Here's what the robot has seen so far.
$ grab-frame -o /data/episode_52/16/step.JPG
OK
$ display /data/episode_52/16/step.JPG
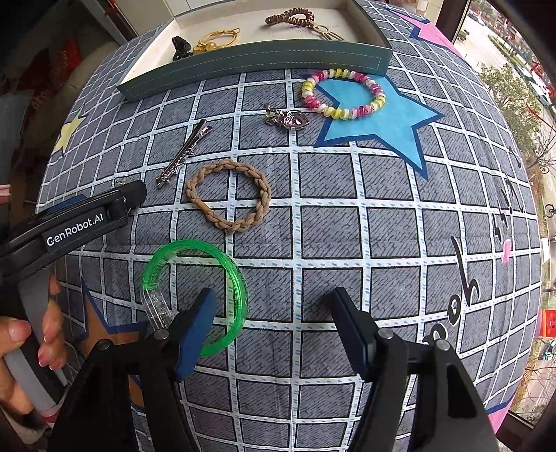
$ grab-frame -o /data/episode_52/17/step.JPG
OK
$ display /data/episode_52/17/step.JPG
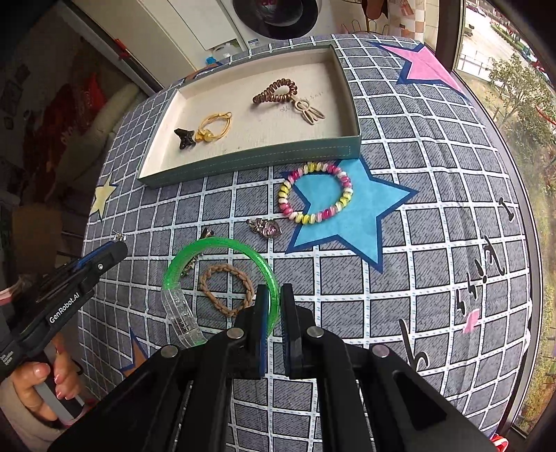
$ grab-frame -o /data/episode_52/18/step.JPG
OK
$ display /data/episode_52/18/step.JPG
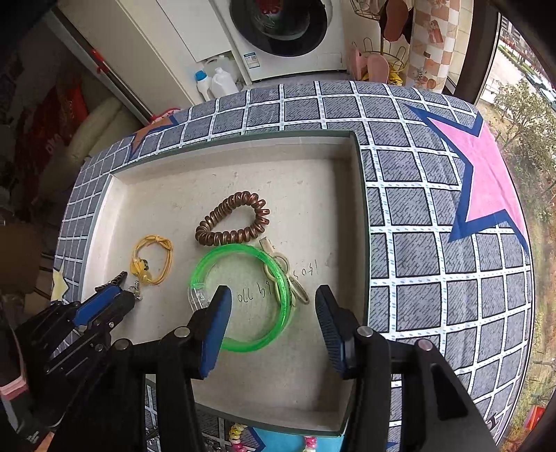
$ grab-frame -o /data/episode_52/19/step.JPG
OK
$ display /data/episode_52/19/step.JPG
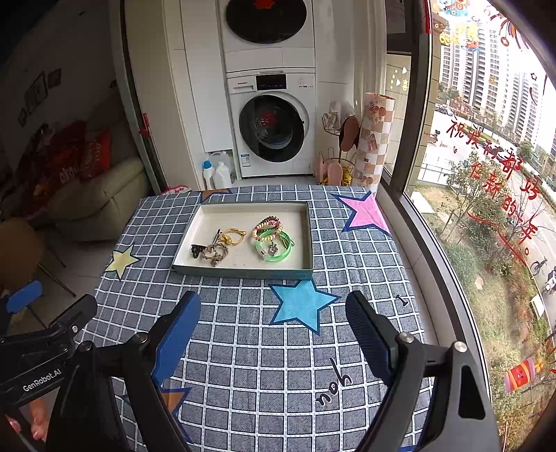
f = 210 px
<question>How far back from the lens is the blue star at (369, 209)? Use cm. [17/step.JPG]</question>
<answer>18.3 cm</answer>
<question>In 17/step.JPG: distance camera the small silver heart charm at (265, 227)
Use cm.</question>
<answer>20.5 cm</answer>
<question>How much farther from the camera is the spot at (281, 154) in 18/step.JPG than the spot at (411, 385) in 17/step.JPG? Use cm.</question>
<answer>13.4 cm</answer>
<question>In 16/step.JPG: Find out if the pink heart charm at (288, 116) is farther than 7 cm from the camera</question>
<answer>yes</answer>
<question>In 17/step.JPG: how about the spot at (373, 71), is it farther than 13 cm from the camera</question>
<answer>yes</answer>
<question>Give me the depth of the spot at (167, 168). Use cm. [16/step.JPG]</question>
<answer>14.8 cm</answer>
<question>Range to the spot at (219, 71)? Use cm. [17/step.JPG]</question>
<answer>27.9 cm</answer>
